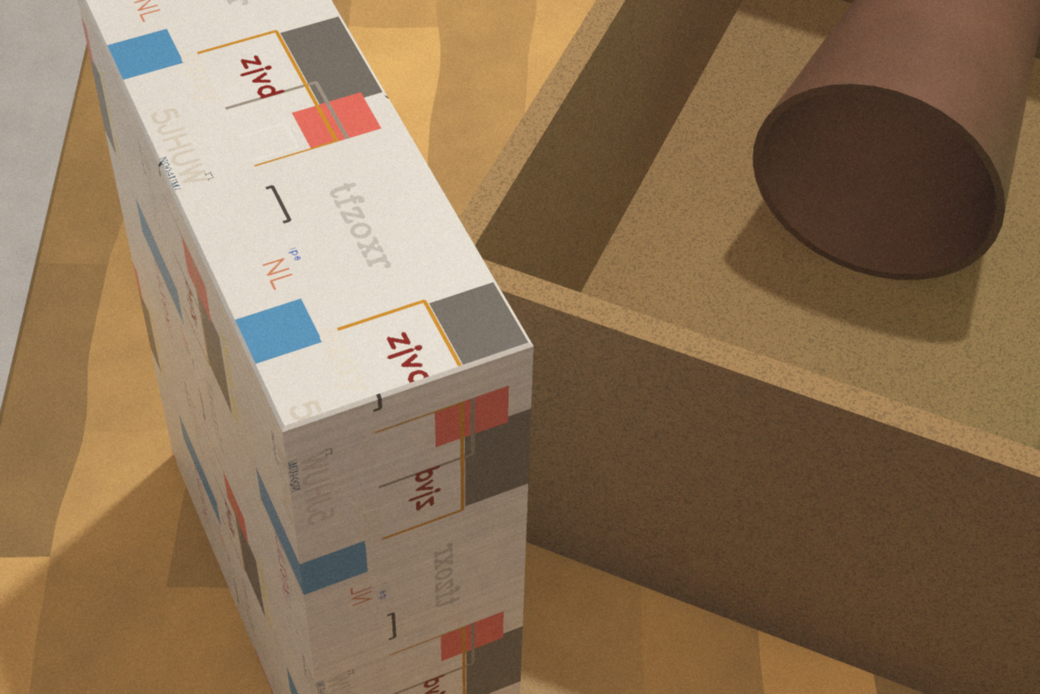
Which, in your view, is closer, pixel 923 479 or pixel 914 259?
pixel 923 479

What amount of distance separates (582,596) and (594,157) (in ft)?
0.47

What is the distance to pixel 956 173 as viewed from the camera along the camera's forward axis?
2.299 feet

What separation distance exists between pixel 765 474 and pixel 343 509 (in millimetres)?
157

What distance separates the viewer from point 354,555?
0.44 m

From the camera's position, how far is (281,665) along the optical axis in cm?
53.7

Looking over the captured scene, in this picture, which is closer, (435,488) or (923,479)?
(435,488)

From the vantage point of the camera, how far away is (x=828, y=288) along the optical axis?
686 mm

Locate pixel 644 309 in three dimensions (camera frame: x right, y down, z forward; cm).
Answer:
(4.4, -1.3, 67.8)

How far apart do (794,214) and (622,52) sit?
10.4cm

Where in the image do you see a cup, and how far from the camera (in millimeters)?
(893, 153), 715 millimeters

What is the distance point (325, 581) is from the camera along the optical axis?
0.45 metres

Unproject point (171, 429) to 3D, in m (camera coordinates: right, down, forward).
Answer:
(-0.112, 0.026, 0.615)

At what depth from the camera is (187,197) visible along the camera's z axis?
43.6cm

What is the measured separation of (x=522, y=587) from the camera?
19.17 inches

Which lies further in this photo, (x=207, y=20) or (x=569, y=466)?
(x=569, y=466)

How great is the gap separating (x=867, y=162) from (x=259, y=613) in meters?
0.30

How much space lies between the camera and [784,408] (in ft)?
1.69
